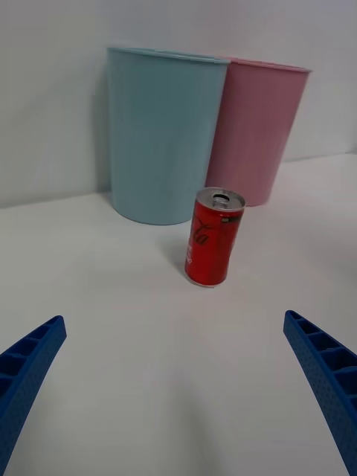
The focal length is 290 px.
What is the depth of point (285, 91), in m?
0.419
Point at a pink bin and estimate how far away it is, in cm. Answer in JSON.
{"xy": [256, 130], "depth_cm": 45.0}
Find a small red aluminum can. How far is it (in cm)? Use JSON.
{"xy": [214, 238], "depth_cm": 29.7}
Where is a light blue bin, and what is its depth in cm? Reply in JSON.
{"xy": [162, 134], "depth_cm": 36.8}
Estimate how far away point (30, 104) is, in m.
0.399
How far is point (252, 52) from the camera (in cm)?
53.8
